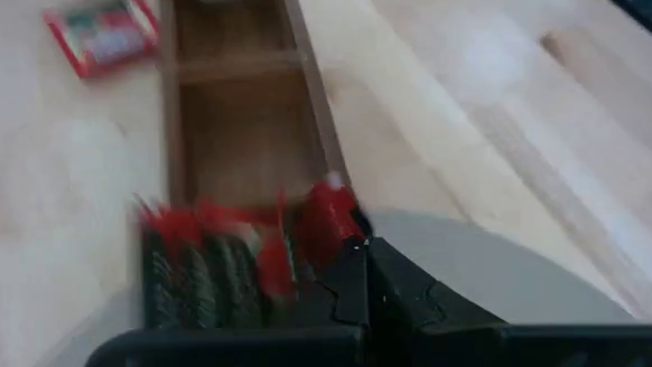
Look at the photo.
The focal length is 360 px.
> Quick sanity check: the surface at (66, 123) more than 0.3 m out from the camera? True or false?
False
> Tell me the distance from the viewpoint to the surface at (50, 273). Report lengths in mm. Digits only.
181
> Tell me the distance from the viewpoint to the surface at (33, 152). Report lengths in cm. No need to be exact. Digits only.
21
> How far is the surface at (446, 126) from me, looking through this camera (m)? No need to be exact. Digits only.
0.23
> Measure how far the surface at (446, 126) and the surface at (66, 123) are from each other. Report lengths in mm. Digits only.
236
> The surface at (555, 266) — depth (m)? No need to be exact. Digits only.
0.20
